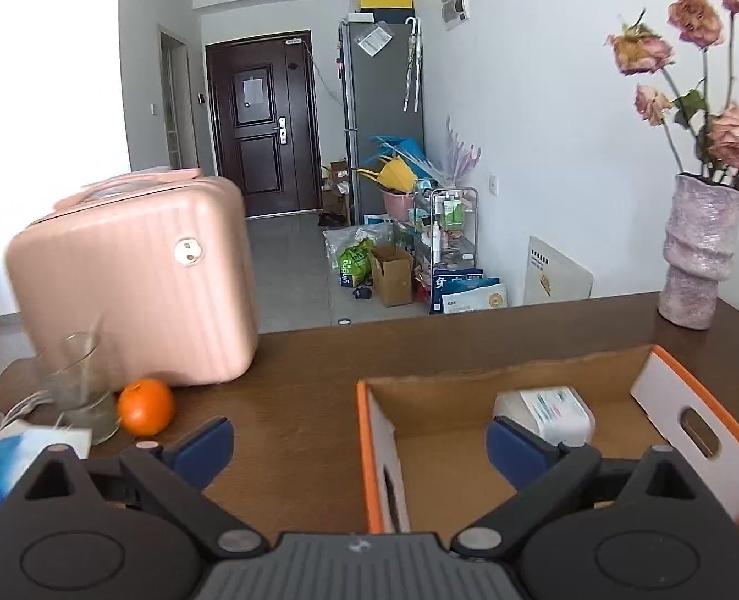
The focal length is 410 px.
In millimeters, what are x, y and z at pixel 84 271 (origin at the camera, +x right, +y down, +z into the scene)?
(-301, -34, 359)

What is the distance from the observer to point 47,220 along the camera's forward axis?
348mm

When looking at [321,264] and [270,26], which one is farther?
[270,26]

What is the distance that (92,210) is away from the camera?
35.1 centimetres

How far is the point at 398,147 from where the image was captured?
7.941ft

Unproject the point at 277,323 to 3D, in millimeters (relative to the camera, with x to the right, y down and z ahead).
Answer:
(-512, 129, 2261)

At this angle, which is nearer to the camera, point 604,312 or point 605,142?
point 604,312

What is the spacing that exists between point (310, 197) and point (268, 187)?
19.60 inches

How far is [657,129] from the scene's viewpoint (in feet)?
2.48

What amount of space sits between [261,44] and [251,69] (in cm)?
30.9

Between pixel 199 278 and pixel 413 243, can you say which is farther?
pixel 413 243

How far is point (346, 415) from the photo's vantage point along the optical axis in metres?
0.41

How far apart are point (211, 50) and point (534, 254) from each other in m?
4.13

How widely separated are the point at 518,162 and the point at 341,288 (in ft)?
4.65

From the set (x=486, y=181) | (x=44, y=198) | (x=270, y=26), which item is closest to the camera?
(x=486, y=181)

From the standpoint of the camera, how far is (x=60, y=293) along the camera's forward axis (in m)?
0.36

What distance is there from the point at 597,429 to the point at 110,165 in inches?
106.98

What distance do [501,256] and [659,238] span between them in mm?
974

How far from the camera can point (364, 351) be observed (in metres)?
0.52

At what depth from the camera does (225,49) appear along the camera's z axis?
3696mm

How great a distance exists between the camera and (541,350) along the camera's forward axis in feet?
1.63

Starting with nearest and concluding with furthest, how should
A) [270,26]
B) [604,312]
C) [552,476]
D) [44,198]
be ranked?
[552,476] < [604,312] < [44,198] < [270,26]

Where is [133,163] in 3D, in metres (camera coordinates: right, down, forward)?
(-1.484, -0.884, 2.191)
